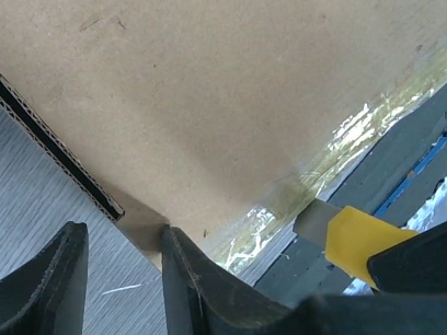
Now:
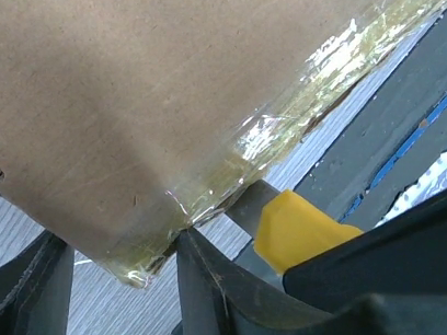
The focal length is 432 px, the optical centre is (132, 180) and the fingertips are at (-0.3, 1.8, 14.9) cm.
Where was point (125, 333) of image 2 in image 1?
out of view
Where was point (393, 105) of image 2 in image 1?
[386, 159]
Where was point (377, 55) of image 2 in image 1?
[383, 129]
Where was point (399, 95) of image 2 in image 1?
[390, 151]
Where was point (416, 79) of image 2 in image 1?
[404, 138]
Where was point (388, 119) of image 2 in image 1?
[382, 171]
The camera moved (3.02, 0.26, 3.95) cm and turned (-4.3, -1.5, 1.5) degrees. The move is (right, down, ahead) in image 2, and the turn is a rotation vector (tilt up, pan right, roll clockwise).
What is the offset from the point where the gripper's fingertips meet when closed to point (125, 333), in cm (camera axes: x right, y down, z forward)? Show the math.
Match in image 1: out of view, so can't triangulate
Depth by eye ≈ 25.9 cm
Right of the camera = (x - centre x) · depth / focal length = (125 - 132) · 25.9 / 432 = -0.4 cm
Down from the camera = (y - centre y) · depth / focal length = (333 - 180) · 25.9 / 432 = 9.2 cm
From the fingertips = (right, down, depth) - fingertips = (-0.4, 9.2, 25.9) - (-0.3, 1.8, 14.9) = (-0.1, 7.4, 11.0) cm
Between the fingers? no
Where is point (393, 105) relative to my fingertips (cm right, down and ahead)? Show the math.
Match in image 1: (386, 159)
Lens distortion: small
Corrected for the turn = (386, 159) rotated by (4.3, 1.5, -1.5) degrees = (402, 119)
Shift in y = 119 - 105 = 14 px
Pixels from centre = 119 - 180 = -61 px
Depth = (focal length · move down - pixels from centre · move ahead) / shift = (432 · 0.26 - (-61) · 3.95) / 14 = (112.32 - (-240.95)) / 14 = 353.27 / 14 = 25.2 cm
Right of the camera ≈ 15.4 cm
Down from the camera ≈ -4.4 cm
From the fingertips = (right, down, depth) - fingertips = (15.4, -4.4, 25.2) - (-0.3, 1.8, 14.9) = (15.7, -6.2, 10.3) cm
Between the fingers? no
